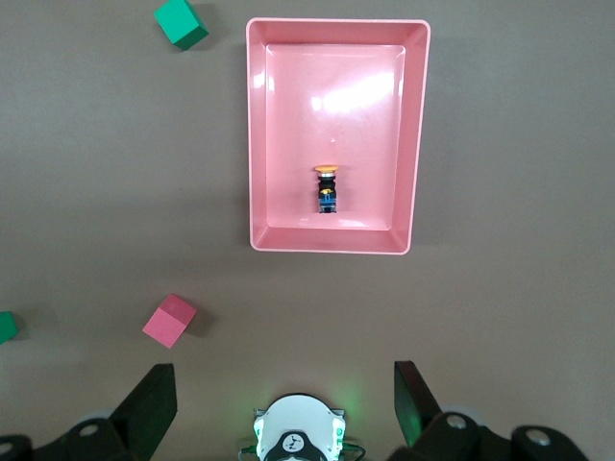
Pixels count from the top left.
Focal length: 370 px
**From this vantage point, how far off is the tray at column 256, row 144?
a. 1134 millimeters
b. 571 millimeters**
b. 571 millimeters

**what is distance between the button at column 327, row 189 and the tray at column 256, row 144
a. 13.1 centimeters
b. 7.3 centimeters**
a. 13.1 centimeters

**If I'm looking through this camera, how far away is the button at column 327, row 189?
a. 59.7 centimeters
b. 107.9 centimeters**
a. 59.7 centimeters

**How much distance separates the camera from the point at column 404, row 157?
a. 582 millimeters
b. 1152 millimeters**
a. 582 millimeters

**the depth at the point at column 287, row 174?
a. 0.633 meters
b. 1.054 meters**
a. 0.633 meters

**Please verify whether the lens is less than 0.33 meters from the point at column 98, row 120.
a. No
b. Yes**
a. No

